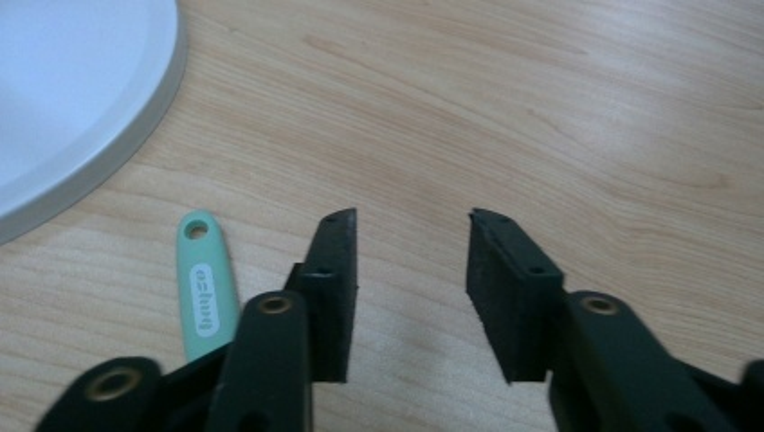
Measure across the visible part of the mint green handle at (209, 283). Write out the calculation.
Physical size: about 1.7 cm
Edge pixels: (179, 287), (234, 281)
Apparent size = sqrt((234 - 179)^2 + (287 - 281)^2) = 55 px
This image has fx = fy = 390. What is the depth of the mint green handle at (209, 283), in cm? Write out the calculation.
Distance = focal length * physical size / apparent size = 390 * 1.7 / 55 = 12.1 cm
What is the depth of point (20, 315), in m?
0.123
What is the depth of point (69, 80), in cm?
15.4
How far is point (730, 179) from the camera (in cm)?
18.0
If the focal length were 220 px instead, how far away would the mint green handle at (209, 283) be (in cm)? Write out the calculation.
Distance = focal length * physical size / apparent size = 220 * 1.7 / 55 = 6.8 cm
